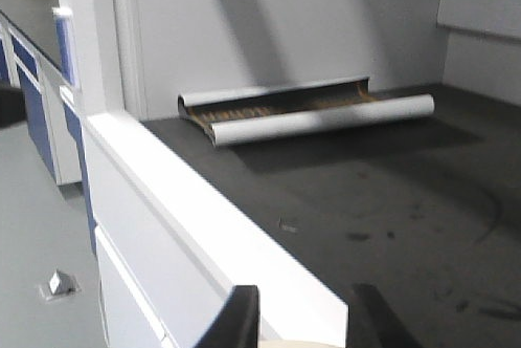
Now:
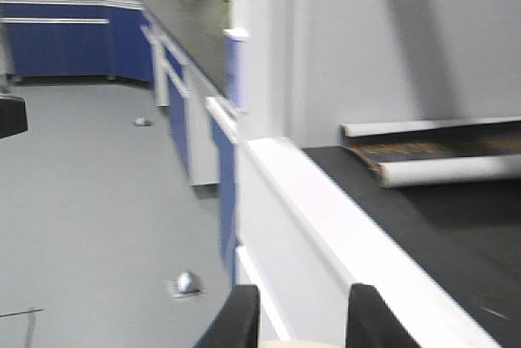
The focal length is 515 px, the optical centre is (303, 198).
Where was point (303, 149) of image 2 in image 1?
[143, 121]
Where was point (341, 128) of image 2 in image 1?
[180, 99]
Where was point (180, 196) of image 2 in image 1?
[45, 198]
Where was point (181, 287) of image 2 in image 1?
[53, 289]
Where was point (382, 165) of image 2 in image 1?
[210, 126]
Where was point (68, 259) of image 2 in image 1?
out of view
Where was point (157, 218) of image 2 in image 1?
[25, 220]
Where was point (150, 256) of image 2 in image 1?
[19, 259]
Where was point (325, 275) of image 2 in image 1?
[159, 224]
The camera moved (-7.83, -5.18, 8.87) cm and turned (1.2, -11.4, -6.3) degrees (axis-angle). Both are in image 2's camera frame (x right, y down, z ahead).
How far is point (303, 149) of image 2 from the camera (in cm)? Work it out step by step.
Same point in image 1: (143, 121)
Lens distortion: small
With the camera's turn undone = (143, 121) rotated by (-1.2, 11.4, 6.3) degrees = (259, 124)
Disparity in x = 259 - 303 = -44 px
Pixels from centre = 259 - 303 = -44 px
Depth = (focal length · move right - pixels from centre · move ahead) / disparity = (515 · (-7.83) - (-44) · 8.87) / (-44) = (-4032.45 - (-390.28)) / (-44) = -3642.17 / (-44) = 82.8 cm
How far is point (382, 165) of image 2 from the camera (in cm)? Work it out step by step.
Same point in image 1: (210, 126)
Lens distortion: small
With the camera's turn undone = (210, 126) rotated by (-1.2, 11.4, 6.3) degrees = (321, 134)
Disparity in x = 321 - 382 = -61 px
Pixels from centre = 321 - 303 = 18 px
Depth = (focal length · move right - pixels from centre · move ahead) / disparity = (515 · (-7.83) - 18 · 8.87) / (-61) = (-4032.45 - 159.66) / (-61) = -4192.11 / (-61) = 68.7 cm
